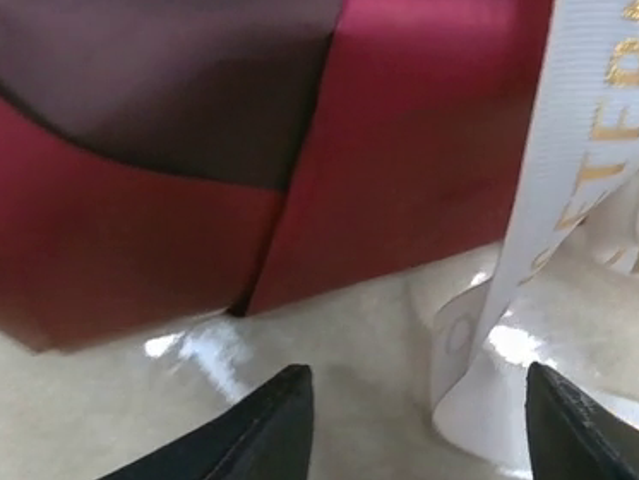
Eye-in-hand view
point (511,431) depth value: 161 millimeters
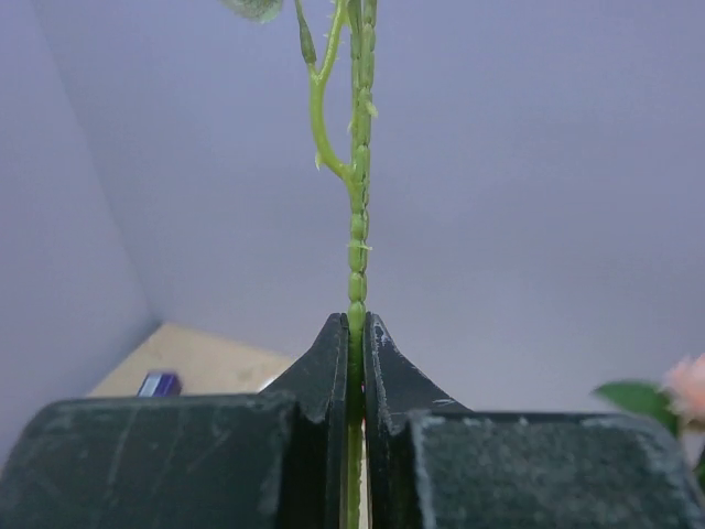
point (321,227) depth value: 574 millimeters
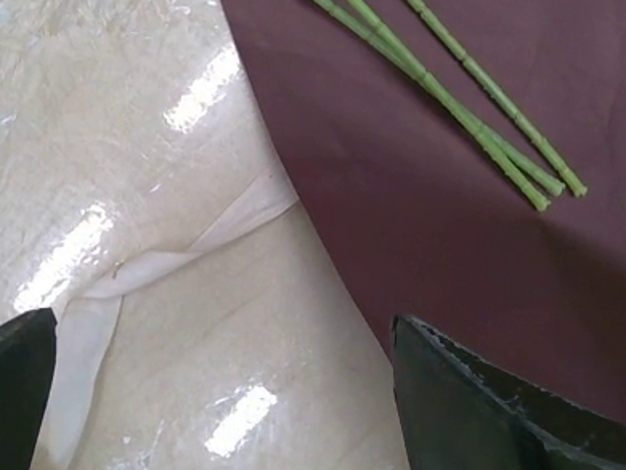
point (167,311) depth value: 292 millimeters
